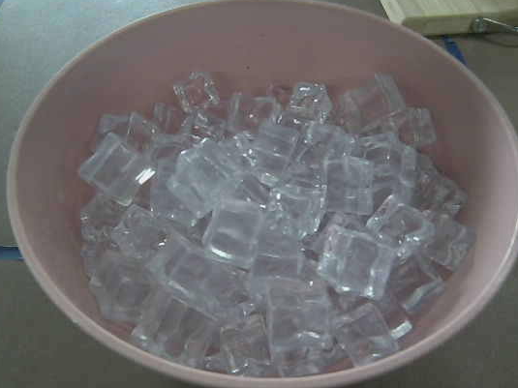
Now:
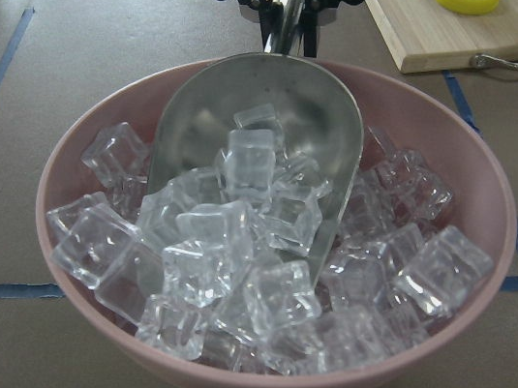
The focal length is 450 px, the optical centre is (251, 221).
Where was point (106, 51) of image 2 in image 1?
[92, 13]
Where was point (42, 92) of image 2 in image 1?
[23, 53]
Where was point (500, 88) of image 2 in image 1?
[501, 53]
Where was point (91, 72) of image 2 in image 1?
[76, 33]
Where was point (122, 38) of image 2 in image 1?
[109, 0]
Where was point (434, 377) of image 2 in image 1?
hidden
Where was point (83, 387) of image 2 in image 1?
[62, 351]
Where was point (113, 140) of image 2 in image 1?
moved
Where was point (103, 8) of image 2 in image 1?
out of view
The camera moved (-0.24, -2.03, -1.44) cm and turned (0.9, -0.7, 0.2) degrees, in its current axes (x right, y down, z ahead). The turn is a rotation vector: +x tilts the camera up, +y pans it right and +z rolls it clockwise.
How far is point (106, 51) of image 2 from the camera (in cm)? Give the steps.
Match in image 1: (92, 13)
Lens distortion: small
With the camera's turn undone = (92, 13) rotated by (-0.9, 0.7, -0.2) degrees = (99, 23)
Parallax in y = 23 - 51 = -28 px
Pixels from centre = 23 - 221 = -198 px
Depth = (focal length × move down - pixels from centre × move ahead) / parallax = (450 × (-2.03) - (-198) × (-1.44)) / (-28) = (-913.5 - 285.12) / (-28) = -1198.62 / (-28) = 42.8 cm
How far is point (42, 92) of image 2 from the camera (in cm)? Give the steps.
Match in image 1: (23, 53)
Lens distortion: small
With the camera's turn undone = (23, 53) rotated by (-0.9, 0.7, -0.2) degrees = (31, 63)
Parallax in y = 63 - 92 = -29 px
Pixels from centre = 63 - 221 = -158 px
Depth = (focal length × move down - pixels from centre × move ahead) / parallax = (450 × (-2.03) - (-158) × (-1.44)) / (-29) = (-913.5 - 227.52) / (-29) = -1141.02 / (-29) = 39.3 cm
